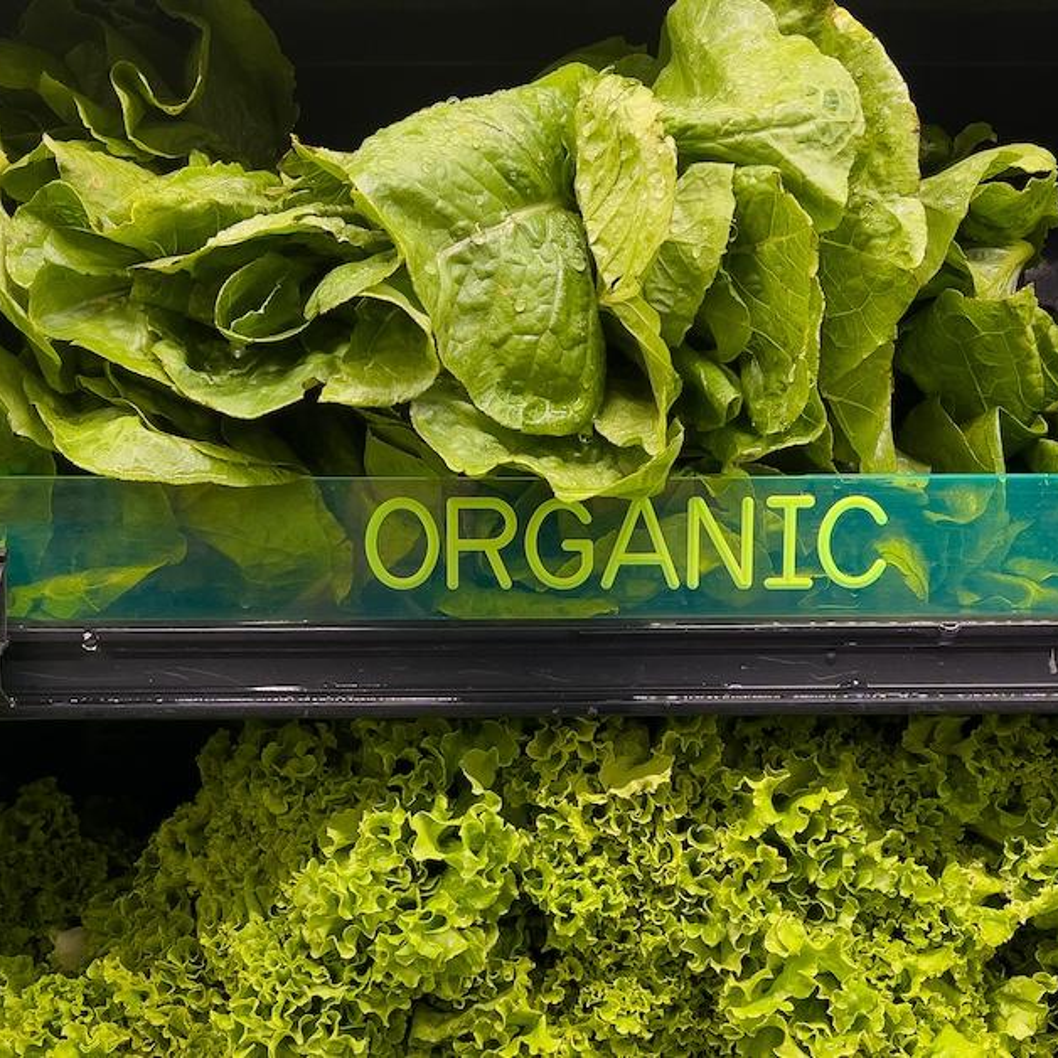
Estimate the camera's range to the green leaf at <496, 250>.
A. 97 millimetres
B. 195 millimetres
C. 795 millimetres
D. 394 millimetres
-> D.
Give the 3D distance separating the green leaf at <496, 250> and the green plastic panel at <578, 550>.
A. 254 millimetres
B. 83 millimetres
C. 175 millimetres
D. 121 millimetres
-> B.
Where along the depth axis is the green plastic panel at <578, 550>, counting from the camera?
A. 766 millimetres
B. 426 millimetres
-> B.
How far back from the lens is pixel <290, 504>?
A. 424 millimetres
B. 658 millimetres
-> A.
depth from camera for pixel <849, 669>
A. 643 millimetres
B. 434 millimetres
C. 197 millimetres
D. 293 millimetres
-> B.
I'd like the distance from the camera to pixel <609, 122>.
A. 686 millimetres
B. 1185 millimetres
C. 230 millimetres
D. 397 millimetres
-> D.
